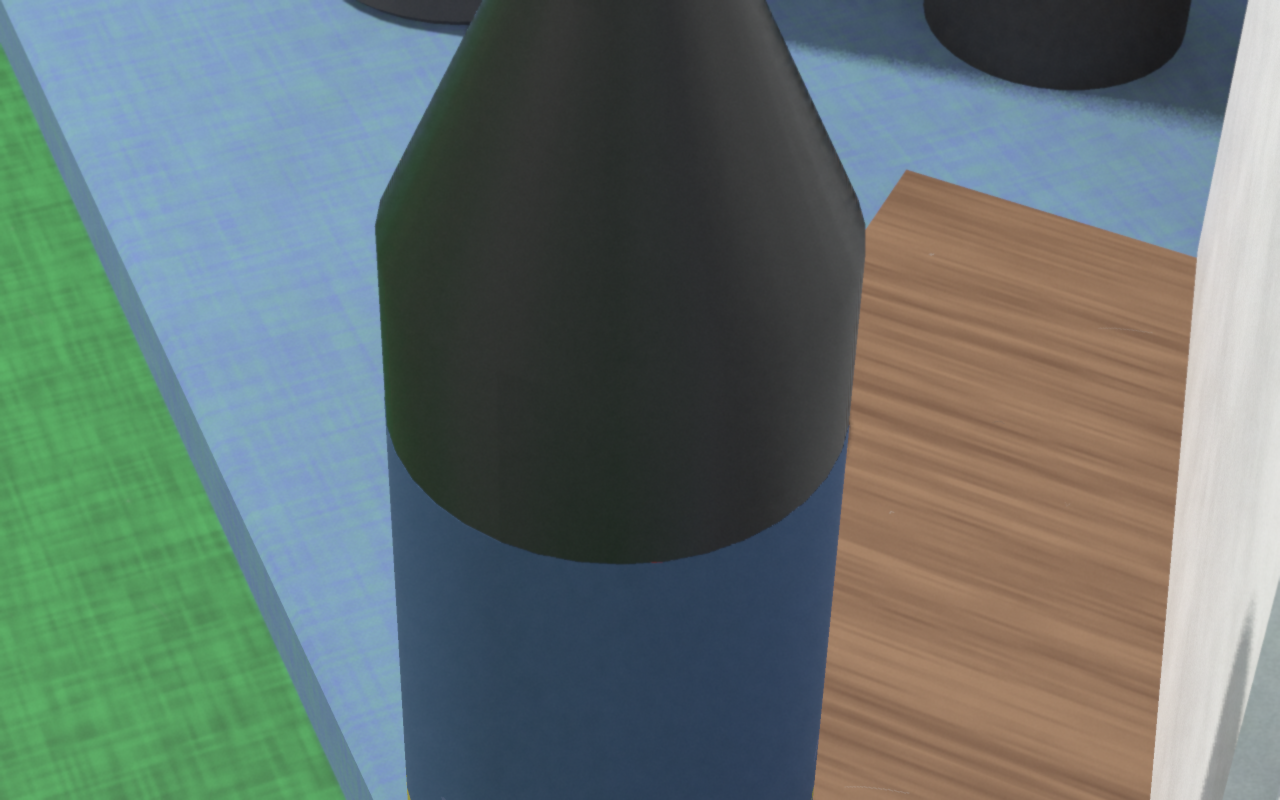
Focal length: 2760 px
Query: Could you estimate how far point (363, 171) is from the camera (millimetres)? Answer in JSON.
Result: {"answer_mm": 739}
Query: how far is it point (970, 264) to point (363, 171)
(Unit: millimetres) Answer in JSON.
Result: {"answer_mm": 164}
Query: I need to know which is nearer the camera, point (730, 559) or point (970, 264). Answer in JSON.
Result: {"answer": "point (730, 559)"}
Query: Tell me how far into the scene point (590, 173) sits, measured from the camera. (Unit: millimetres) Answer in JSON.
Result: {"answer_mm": 389}
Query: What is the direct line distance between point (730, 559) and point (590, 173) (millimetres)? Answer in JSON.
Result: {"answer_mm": 73}
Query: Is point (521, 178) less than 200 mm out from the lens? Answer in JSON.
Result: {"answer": false}
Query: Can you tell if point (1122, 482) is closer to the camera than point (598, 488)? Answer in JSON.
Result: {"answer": false}
